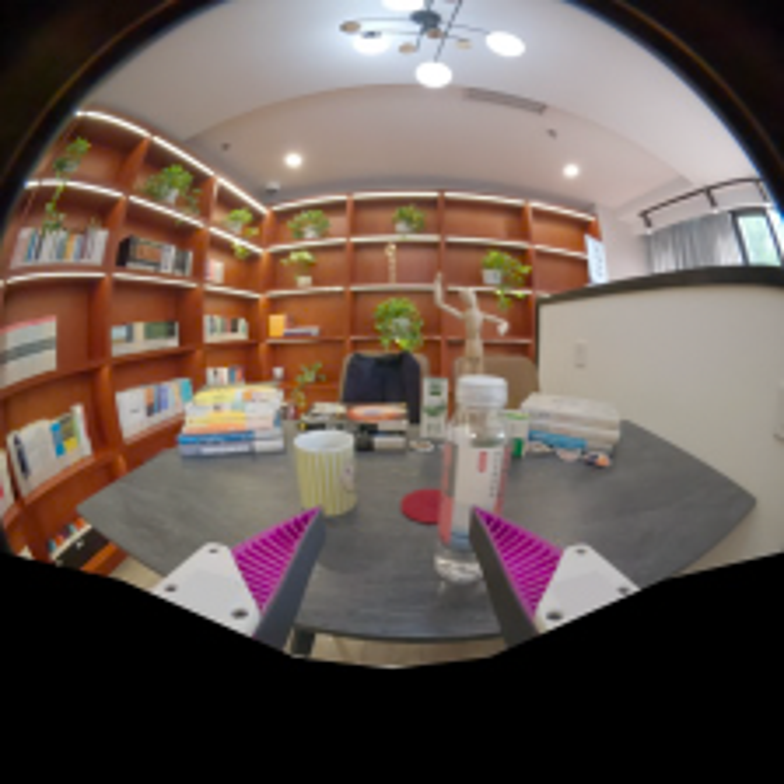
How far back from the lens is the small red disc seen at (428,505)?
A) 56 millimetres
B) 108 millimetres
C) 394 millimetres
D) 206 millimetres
C)
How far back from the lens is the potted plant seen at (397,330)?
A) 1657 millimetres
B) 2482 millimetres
B)
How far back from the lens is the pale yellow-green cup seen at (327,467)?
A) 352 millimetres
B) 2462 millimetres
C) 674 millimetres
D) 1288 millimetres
A)
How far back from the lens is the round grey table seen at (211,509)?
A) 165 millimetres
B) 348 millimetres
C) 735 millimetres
B)
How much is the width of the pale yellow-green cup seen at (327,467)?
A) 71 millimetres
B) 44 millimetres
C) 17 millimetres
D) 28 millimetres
A)
